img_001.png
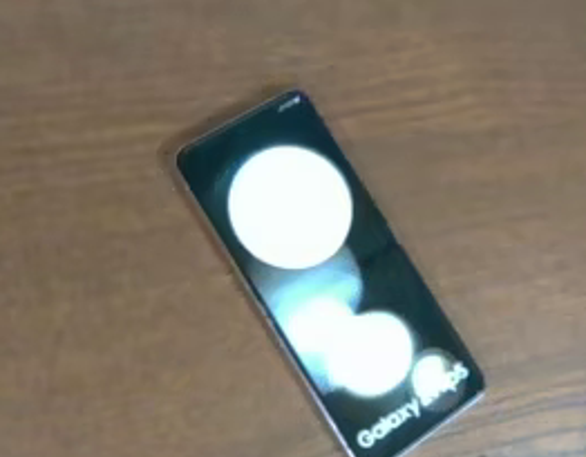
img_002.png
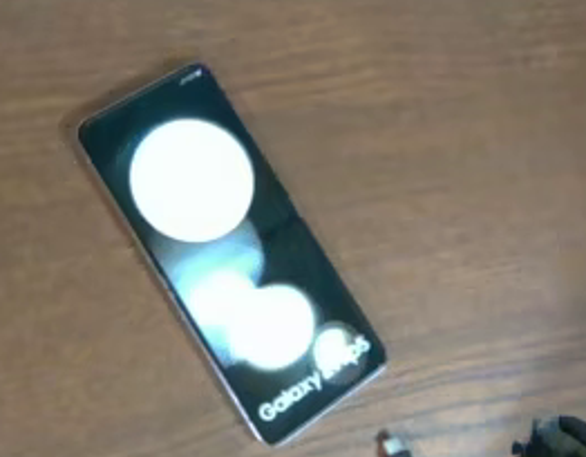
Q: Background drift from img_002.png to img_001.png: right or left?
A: right
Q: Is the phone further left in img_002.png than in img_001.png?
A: yes
